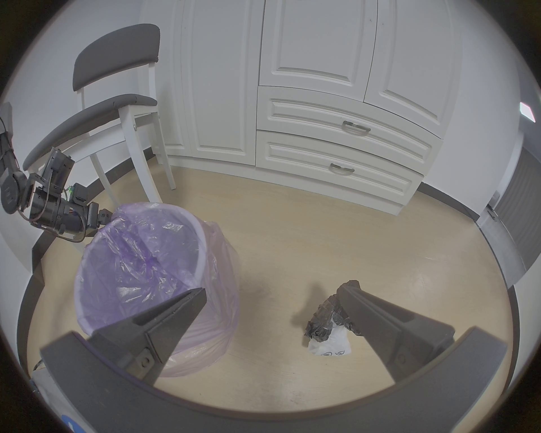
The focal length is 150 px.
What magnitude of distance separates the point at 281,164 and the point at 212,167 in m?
0.410

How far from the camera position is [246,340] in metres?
0.271

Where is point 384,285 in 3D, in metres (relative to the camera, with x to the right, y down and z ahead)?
(0.371, 0.222, 0.376)

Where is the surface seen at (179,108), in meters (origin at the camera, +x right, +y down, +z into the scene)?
(-0.475, -0.564, 0.572)

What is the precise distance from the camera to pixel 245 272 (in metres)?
0.399

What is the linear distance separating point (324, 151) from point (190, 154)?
72.8cm

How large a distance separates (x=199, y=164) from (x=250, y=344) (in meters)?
0.899

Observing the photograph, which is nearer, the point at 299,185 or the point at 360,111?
the point at 360,111

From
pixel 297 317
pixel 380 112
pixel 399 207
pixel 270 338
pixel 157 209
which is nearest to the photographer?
pixel 157 209

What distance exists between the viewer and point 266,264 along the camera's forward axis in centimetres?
42.5

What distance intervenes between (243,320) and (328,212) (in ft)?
1.713

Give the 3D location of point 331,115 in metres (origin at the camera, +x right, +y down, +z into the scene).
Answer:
(0.228, -0.377, 0.456)

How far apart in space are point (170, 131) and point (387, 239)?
1.254 meters

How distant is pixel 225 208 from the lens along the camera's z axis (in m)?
0.591

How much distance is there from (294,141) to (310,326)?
62.6 centimetres

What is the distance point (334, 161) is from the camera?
0.579m

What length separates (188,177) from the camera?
2.498 feet

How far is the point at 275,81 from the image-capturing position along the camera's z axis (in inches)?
16.82

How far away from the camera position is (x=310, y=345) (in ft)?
0.799

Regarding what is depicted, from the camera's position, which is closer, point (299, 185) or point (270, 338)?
point (270, 338)

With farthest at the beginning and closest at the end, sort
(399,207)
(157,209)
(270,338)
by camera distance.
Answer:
1. (399,207)
2. (270,338)
3. (157,209)

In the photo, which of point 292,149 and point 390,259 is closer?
point 390,259

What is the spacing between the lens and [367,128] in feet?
1.433
